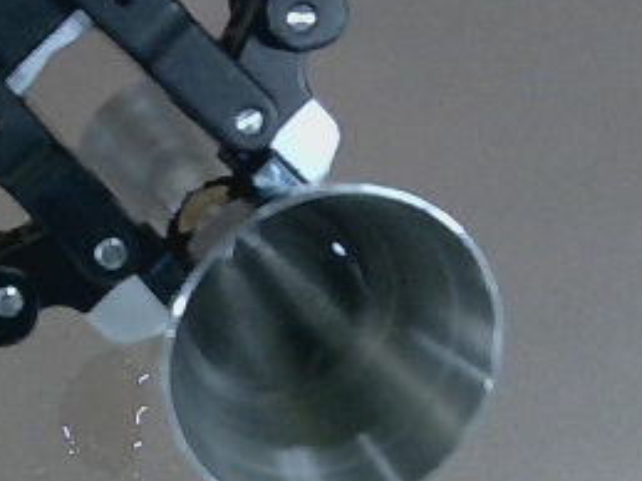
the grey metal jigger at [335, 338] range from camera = 18.1 cm.
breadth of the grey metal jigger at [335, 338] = 4.8 cm.
